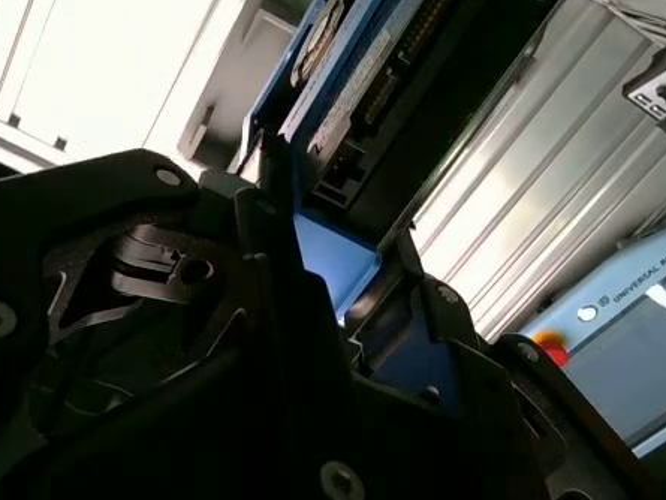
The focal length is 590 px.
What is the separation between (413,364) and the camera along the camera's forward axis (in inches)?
4.42

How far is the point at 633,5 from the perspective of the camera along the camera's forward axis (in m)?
0.375

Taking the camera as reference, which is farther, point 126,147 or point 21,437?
point 126,147

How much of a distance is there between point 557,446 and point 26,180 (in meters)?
0.101

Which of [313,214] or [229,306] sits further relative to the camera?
[313,214]

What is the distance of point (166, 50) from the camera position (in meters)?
0.438

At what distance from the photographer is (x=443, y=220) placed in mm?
532

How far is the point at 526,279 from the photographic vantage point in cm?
57.0

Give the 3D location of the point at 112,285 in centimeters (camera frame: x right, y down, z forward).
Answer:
(-3.8, 0.6, 10.1)

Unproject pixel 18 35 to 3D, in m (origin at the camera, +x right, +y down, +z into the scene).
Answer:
(-0.236, -0.162, 0.422)

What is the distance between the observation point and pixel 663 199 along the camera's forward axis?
538 millimetres

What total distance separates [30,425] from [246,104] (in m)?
0.412

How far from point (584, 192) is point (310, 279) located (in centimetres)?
48.7

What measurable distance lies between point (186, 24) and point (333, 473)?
42.5cm

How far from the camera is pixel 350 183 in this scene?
127mm

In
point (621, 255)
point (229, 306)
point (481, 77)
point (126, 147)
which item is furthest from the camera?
point (621, 255)

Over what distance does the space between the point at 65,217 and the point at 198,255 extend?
0.029 m

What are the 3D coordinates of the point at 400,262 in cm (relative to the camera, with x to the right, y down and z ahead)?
(1.5, 0.3, 13.2)

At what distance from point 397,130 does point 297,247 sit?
0.035 meters

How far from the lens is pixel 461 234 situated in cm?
54.0

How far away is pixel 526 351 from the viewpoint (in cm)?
12.5

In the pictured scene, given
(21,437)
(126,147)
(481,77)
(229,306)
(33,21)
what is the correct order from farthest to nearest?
(126,147)
(33,21)
(481,77)
(229,306)
(21,437)

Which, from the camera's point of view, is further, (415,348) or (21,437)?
(415,348)
